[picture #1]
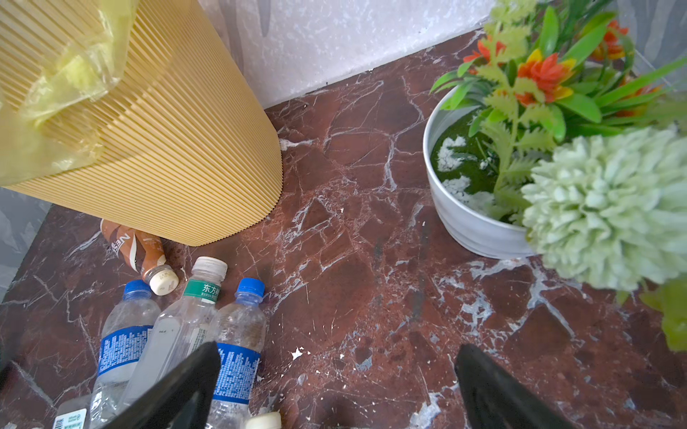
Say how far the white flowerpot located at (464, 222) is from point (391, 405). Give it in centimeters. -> 16.9
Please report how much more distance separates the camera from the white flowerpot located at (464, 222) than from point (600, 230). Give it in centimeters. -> 7.3
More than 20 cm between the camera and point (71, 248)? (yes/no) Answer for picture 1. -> yes
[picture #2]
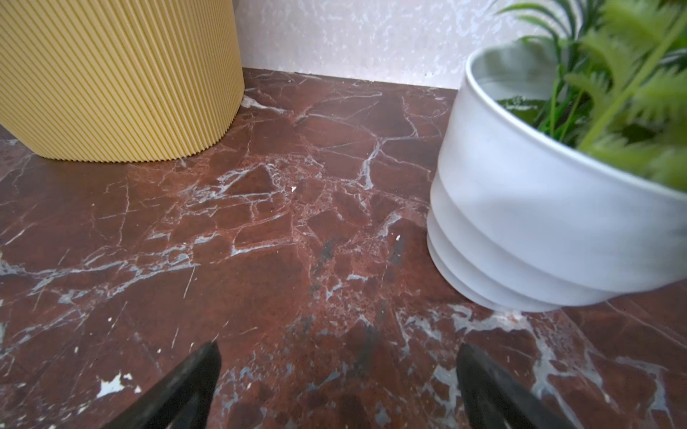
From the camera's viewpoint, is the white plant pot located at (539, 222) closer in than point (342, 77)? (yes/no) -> yes
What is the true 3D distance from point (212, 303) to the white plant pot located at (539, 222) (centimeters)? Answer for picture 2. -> 17.7
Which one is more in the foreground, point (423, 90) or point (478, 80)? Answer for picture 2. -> point (478, 80)
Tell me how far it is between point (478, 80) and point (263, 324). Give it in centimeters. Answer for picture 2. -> 19.1
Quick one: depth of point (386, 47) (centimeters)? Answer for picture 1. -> 41.6
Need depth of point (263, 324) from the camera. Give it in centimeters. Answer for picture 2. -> 15.1
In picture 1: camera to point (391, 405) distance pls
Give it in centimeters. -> 21.9
